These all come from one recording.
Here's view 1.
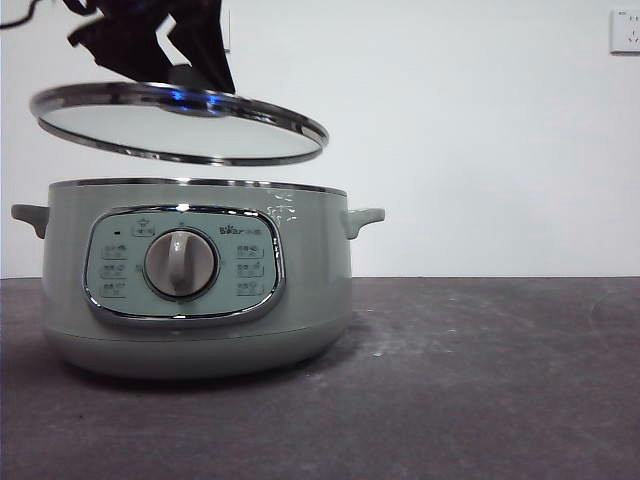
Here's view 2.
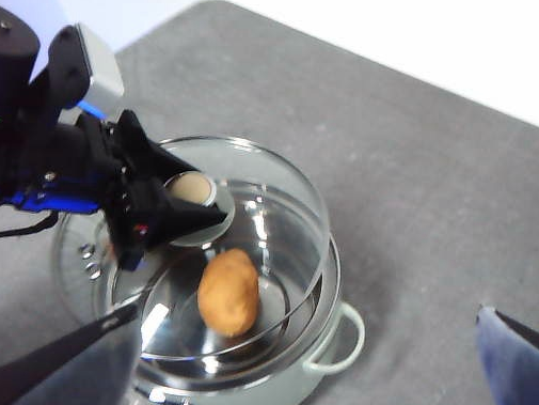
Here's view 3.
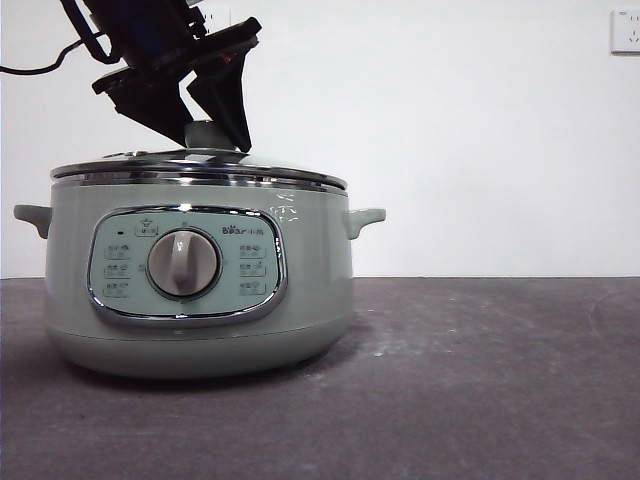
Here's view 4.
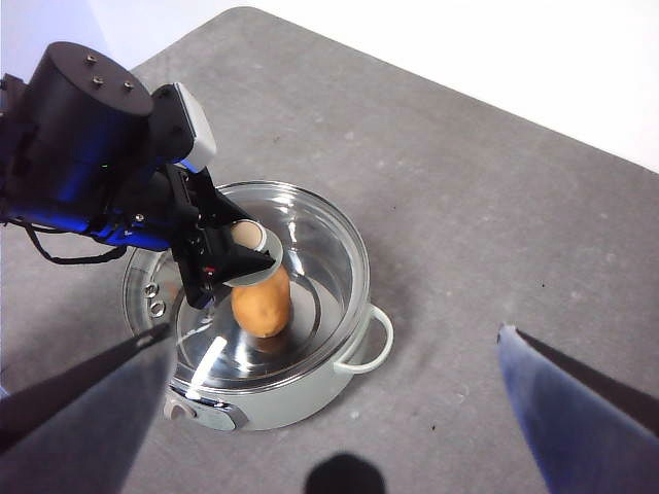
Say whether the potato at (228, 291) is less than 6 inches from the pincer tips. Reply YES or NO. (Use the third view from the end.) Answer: NO
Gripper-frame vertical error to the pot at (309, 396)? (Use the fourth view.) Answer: down 8.9 inches
